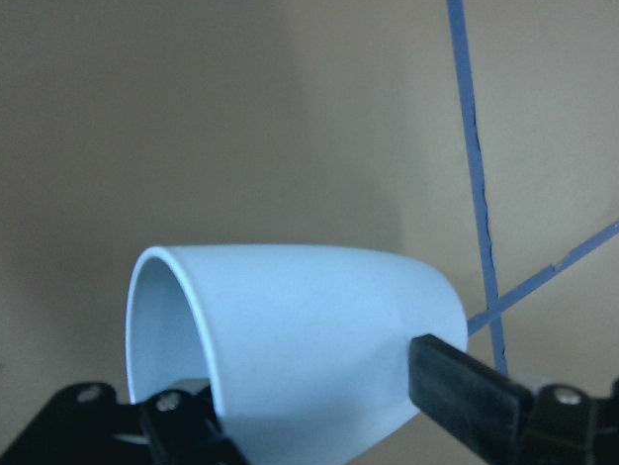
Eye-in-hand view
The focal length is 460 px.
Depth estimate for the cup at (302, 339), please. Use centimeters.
In camera coordinates, the cup at (302, 339) has a depth of 11.6cm.

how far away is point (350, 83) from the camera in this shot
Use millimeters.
Point (350, 83) has a depth from the camera of 193mm.

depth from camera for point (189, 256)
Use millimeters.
The range from the camera to point (189, 256) is 123mm.

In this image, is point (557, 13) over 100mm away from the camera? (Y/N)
Y

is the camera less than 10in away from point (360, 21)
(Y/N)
Y

